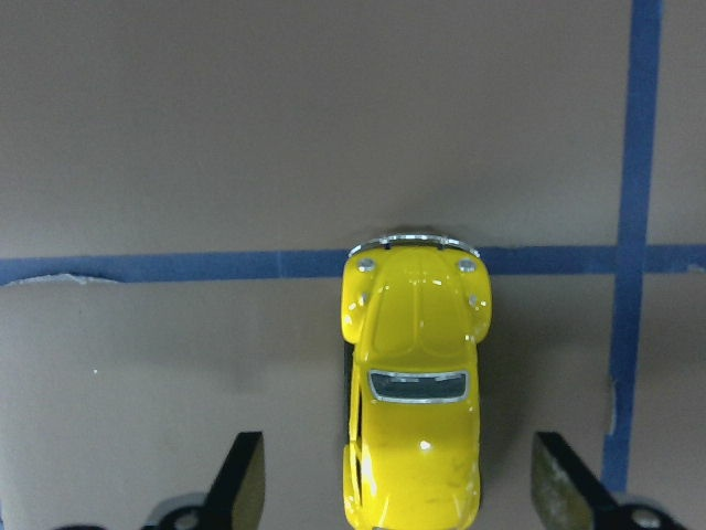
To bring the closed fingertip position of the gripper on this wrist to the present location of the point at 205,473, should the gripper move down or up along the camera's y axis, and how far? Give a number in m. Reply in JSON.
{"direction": "down", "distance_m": 0.021}

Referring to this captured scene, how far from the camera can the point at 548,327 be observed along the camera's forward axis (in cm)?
18.3

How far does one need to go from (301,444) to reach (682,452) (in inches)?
5.61

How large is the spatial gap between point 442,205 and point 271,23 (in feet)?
0.270

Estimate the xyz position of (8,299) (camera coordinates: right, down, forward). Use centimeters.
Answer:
(-12.5, 1.2, 18.4)

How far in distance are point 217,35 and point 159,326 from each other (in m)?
0.102

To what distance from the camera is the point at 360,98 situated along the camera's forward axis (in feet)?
0.559

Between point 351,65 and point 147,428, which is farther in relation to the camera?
point 147,428

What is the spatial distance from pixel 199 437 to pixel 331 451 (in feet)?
0.164

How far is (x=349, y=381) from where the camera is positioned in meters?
0.187

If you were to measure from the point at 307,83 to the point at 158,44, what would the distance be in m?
0.050

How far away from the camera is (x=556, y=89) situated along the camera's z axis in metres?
0.169

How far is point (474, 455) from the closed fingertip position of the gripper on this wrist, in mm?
24

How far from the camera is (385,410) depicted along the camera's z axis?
15.1 centimetres

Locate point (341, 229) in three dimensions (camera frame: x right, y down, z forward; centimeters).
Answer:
(-0.5, -1.3, 17.9)

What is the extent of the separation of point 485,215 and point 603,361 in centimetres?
6.9

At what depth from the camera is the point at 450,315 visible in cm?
15.5

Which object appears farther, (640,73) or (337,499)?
(337,499)

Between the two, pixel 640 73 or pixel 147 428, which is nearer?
pixel 640 73

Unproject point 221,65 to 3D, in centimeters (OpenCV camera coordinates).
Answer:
(-4.4, -6.6, 16.9)

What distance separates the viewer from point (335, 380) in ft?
0.617

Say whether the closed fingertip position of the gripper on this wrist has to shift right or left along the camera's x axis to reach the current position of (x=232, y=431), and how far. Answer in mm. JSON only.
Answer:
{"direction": "left", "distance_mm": 59}

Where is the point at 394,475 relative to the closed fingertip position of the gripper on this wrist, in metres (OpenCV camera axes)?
(-0.001, 0.004, -0.008)

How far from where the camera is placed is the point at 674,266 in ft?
0.585

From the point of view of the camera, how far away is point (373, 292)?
15.8 centimetres
